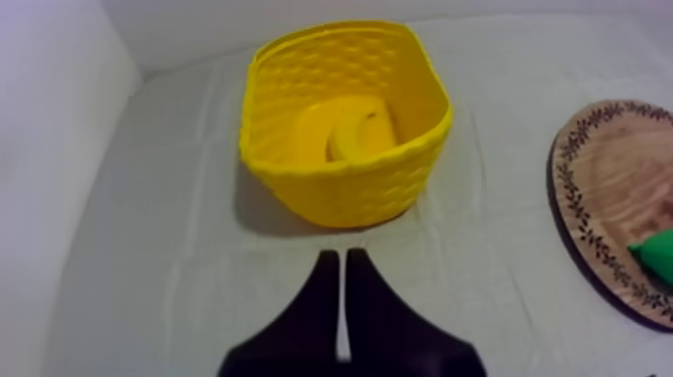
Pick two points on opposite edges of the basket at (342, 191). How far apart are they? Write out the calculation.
Physical size ≈ 19.3 cm
Edge pixels: (241, 124), (451, 124)
Size in pixels = 451 − 241 = 210 px
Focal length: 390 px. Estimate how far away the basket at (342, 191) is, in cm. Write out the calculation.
Depth = focal length × physical size / size in pixels = 390 × 19.3 / 210 = 35.8 cm
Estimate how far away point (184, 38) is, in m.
0.638
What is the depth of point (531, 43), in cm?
55.6
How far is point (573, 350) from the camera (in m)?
0.278
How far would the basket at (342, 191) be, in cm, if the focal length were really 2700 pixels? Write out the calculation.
Depth = focal length × physical size / size in pixels = 2700 × 19.3 / 210 = 248.1 cm
